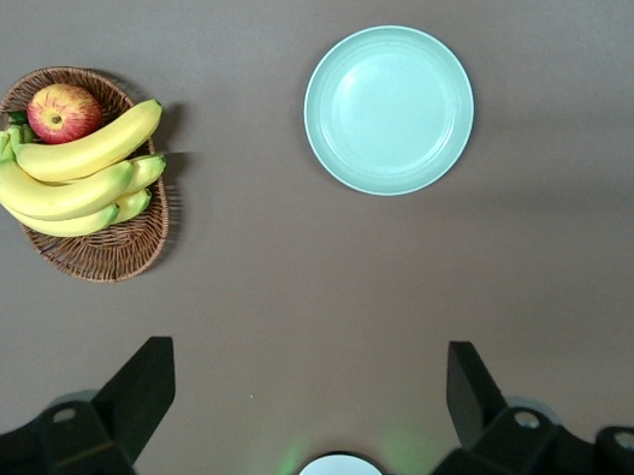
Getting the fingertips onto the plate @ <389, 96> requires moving 3 in right, 6 in up and 16 in forward.
